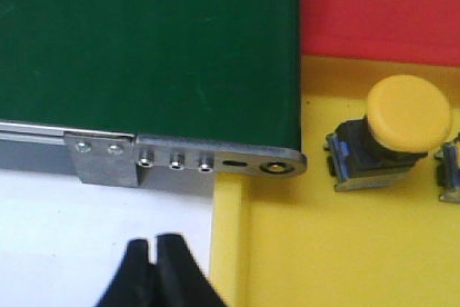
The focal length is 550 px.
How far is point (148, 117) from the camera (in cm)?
25.8
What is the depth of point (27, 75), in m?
0.267
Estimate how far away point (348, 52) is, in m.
0.317
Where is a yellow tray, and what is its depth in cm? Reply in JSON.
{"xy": [375, 290], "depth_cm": 29.1}
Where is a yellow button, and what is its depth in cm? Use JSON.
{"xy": [407, 109], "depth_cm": 25.0}
